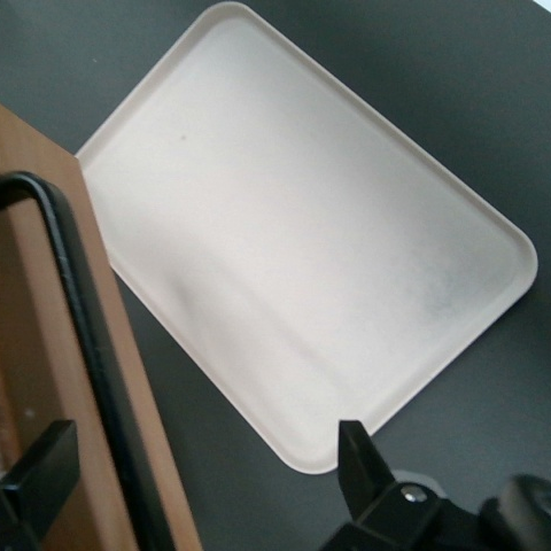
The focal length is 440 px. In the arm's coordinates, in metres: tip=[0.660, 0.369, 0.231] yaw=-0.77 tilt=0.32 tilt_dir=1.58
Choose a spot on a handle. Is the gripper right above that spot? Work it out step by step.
Handle: at (12, 188)
Spot straight below the gripper: (284, 361)
Gap right in the picture ~ -0.072 m
Gap up in the picture ~ 0.089 m
Picture right, in the arm's axes = (cos(yaw), sin(yaw)) = (cos(-0.77), sin(-0.77)) = (0.718, -0.696)
Picture up, in the arm's axes = (-sin(yaw), cos(yaw)) = (0.696, 0.718)
Move = gap right * picture right + gap up * picture up = -0.072 * (0.718, -0.696) + 0.089 * (0.696, 0.718) = (0.010, 0.114) m
Target = tip + move = (0.660, 0.369) + (0.010, 0.114) = (0.670, 0.483) m
Distance to move = sqrt(0.010**2 + 0.114**2) = 0.114 m
Lined up (within 0.02 m)? 0.114 >= 0.02, so no
